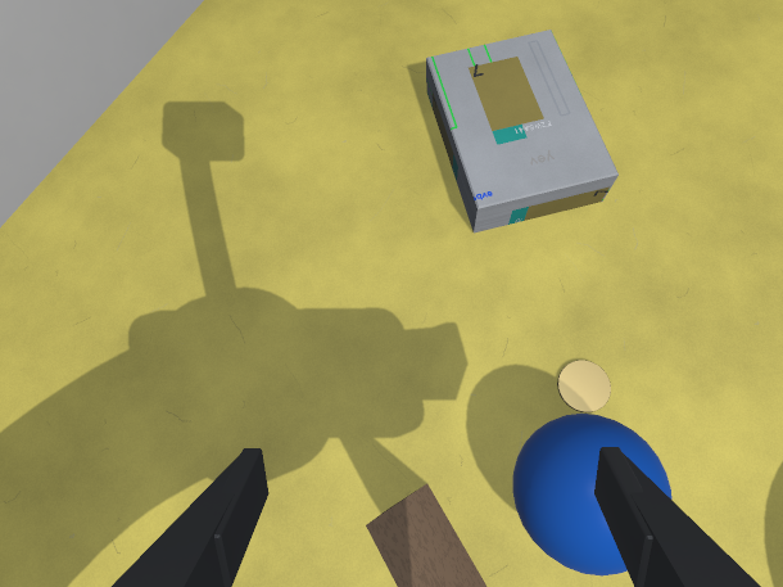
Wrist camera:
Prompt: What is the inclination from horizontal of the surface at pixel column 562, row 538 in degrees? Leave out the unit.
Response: 51

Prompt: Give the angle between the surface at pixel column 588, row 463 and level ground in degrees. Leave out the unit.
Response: 23

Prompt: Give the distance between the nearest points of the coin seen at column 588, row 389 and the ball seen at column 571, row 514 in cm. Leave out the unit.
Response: 1.5

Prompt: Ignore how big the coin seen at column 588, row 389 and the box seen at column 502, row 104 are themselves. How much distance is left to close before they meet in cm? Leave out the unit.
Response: 7.7

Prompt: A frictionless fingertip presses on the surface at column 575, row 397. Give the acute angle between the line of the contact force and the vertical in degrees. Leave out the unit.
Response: 0

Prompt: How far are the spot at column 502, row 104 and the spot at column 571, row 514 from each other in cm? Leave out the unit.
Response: 19.3

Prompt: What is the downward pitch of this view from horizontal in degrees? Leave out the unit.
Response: 69

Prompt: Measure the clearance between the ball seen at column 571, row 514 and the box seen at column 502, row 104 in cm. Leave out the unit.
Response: 10.1

